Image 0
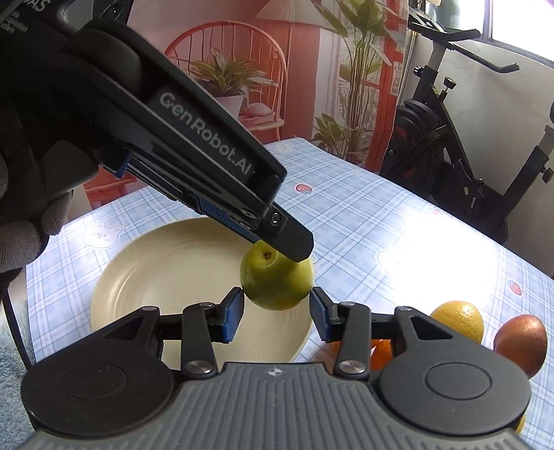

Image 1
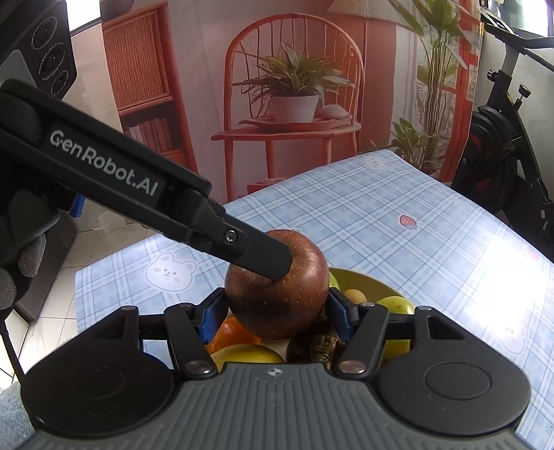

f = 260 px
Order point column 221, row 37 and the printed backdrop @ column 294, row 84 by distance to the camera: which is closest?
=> Point column 221, row 37
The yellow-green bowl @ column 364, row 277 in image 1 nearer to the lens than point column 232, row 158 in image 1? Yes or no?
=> Yes
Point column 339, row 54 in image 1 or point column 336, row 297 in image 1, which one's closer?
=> Point column 336, row 297 in image 1
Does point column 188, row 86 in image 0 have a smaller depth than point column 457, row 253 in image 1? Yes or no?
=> Yes
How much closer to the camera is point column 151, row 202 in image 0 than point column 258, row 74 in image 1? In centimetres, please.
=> 27.6 centimeters
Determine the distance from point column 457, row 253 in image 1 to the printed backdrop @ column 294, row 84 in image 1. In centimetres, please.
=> 60.8 centimeters
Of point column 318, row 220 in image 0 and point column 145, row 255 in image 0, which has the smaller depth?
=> Point column 145, row 255 in image 0
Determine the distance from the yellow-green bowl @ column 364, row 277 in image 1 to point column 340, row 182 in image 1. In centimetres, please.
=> 20.7 centimeters
